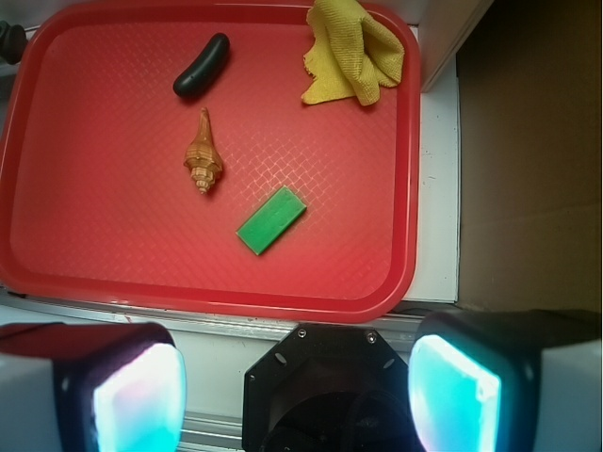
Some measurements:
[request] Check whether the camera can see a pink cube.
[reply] No.
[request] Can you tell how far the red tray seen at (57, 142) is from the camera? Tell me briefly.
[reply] Maybe 30.1 cm.
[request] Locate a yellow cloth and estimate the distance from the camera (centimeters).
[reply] (353, 51), 26.0 cm
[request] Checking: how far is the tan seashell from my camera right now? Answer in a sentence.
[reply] The depth is 27.1 cm.
